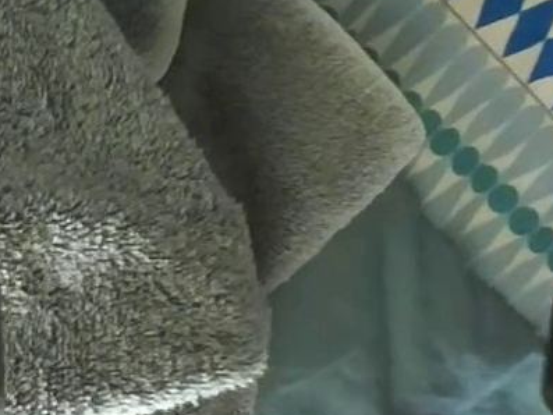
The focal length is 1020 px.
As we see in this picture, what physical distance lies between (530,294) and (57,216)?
1.341ft

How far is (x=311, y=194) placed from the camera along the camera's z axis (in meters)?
0.477

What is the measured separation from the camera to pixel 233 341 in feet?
1.099

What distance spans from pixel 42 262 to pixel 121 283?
0.026 metres

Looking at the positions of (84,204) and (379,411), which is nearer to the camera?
(84,204)

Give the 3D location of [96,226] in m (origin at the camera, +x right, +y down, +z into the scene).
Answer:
(-0.054, 0.006, 0.304)

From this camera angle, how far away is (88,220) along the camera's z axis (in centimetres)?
30.2

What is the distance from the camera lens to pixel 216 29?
44.4 centimetres

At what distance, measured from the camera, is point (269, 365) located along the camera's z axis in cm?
54.1

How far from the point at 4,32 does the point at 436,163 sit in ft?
1.038

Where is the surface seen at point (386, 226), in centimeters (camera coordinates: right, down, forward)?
(5.7, 1.0, 57.4)

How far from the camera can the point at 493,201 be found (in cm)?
60.3

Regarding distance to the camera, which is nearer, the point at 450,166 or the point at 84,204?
the point at 84,204

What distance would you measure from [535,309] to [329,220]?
0.217 m

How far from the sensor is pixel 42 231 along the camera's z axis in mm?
295

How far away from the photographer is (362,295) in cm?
57.4

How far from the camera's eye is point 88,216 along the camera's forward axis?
11.90 inches

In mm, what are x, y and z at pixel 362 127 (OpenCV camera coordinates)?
(37, -37, 478)

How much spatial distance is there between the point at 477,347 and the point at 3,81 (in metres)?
0.402

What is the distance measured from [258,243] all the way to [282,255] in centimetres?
1.4
